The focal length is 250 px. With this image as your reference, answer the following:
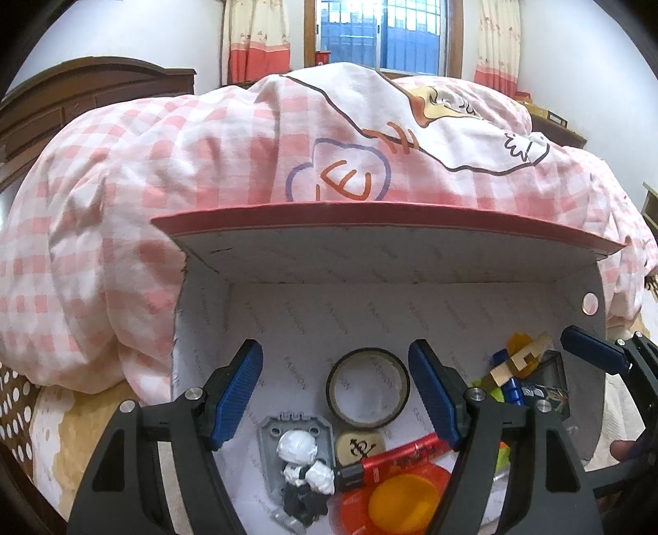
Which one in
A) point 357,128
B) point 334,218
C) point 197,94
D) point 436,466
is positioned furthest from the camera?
point 197,94

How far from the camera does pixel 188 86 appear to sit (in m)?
1.14

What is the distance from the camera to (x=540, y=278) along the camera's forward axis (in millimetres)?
157

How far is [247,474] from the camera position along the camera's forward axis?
124 millimetres

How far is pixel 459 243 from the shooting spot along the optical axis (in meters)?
0.11

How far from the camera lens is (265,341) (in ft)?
0.51

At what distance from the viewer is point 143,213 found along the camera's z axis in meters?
0.12

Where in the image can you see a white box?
[288,288]

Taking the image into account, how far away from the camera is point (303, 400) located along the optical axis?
142 millimetres

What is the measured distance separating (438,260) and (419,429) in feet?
0.35

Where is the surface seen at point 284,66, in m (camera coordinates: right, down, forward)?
(-0.452, -1.901, 1.673)

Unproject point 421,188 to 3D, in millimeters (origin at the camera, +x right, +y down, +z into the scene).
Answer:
(56, -56, 147)

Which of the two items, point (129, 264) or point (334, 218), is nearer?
point (334, 218)

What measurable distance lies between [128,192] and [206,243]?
0.08m

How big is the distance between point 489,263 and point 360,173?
0.331ft

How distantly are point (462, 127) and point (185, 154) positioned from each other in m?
0.21

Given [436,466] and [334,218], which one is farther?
[436,466]

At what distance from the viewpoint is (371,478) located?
10.5cm
